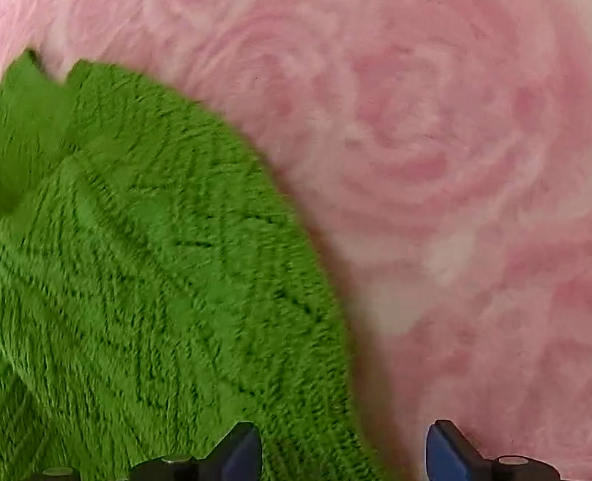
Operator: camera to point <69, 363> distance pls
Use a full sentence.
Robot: The camera sees point <69, 363> at a depth of 10.4 in.
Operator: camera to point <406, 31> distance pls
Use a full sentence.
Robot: The camera sees point <406, 31> at a depth of 8.0 in.
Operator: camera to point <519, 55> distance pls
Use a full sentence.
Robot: The camera sees point <519, 55> at a depth of 6.7 in.
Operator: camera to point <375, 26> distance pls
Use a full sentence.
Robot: The camera sees point <375, 26> at a depth of 8.5 in.
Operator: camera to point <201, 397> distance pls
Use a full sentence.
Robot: The camera sees point <201, 397> at a depth of 7.6 in.
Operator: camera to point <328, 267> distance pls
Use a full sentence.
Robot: The camera sees point <328, 267> at a depth of 8.0 in.
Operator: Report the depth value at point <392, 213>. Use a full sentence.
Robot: From where the picture was taken, point <392, 213> is about 7.5 in away.
